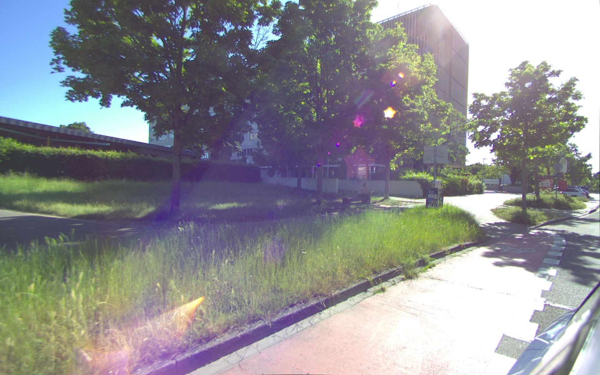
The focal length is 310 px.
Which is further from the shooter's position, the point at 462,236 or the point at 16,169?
the point at 16,169

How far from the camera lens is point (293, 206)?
12.7 metres

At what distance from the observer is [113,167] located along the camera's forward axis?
21.8m

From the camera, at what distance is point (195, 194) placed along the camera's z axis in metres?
16.6

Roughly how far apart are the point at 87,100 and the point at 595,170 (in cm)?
6282

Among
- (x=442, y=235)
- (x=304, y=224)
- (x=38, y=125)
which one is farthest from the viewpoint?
(x=38, y=125)

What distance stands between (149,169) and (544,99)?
82.0 ft

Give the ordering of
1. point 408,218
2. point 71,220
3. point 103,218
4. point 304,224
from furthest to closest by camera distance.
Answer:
1. point 103,218
2. point 71,220
3. point 408,218
4. point 304,224

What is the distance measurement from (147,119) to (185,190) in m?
5.43

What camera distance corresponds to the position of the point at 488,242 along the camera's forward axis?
8.07m

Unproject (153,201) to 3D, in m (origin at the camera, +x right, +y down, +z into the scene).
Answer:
(-5.93, 0.69, 12.90)

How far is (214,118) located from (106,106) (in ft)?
12.3

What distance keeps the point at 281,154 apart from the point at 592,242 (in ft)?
67.8

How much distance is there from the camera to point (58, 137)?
2677cm

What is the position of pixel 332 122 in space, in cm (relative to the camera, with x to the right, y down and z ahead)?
(166, -267, 1390)

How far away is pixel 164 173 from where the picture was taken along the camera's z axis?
24621mm

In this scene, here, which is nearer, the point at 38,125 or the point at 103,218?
the point at 103,218

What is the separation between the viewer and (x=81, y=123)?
7182 cm

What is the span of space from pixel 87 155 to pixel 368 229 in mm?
21270

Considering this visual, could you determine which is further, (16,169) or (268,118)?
(16,169)

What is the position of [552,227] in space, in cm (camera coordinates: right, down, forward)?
(917, 151, 1108)

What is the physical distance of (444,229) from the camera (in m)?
8.05

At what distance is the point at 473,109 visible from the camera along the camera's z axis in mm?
16391
